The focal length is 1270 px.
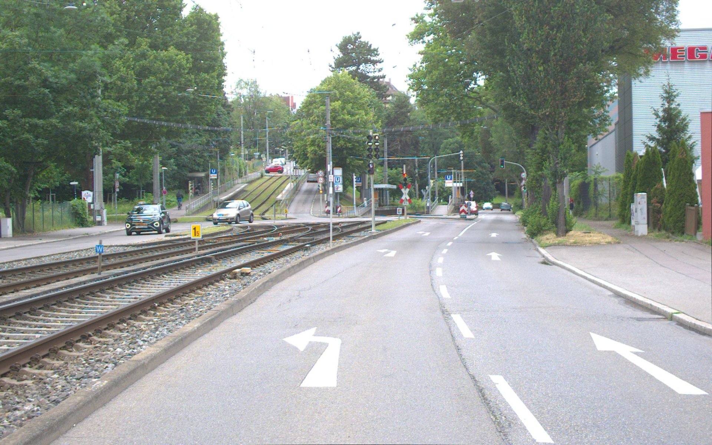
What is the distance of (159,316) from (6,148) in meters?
44.8

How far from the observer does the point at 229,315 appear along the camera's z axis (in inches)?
614

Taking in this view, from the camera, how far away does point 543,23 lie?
42114 millimetres

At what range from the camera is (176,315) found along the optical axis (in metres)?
16.2

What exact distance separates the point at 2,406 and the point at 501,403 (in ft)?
12.2

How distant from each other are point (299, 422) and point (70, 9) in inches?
2358

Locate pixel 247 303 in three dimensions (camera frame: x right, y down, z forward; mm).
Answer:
(-1466, 1177, 17516)

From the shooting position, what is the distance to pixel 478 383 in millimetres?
10663

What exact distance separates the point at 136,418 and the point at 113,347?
165 inches

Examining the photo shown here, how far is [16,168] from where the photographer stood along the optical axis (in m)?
61.0

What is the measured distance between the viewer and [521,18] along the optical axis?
50872 millimetres

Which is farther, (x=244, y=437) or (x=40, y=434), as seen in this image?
(x=244, y=437)

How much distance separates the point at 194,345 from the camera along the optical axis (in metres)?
13.0

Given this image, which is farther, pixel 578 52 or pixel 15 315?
pixel 578 52

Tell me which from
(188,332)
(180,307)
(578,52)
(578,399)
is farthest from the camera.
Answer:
(578,52)

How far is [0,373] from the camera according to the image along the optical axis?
35.6ft

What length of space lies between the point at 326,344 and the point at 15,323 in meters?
4.54

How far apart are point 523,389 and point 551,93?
110 feet

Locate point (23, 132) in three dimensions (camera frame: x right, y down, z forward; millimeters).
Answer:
(-16107, -4165, 62026)

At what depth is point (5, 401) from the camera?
30.7 ft

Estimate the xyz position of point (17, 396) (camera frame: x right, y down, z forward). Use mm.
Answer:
(-2582, 1364, 9768)

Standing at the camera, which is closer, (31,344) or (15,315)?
(31,344)

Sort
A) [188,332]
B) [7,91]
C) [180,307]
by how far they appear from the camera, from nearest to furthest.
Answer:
[188,332], [180,307], [7,91]
